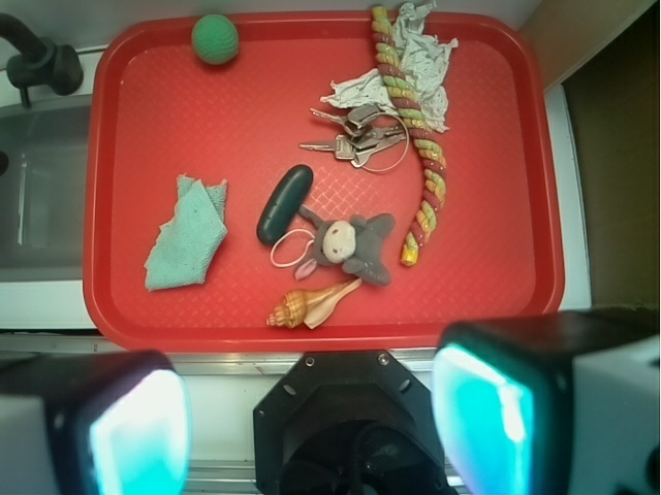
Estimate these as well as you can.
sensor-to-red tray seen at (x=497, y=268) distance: 0.307m
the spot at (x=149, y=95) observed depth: 0.322m
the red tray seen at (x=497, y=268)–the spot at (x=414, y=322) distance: 0.092m
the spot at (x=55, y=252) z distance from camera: 0.321m
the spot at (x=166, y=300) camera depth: 0.303m
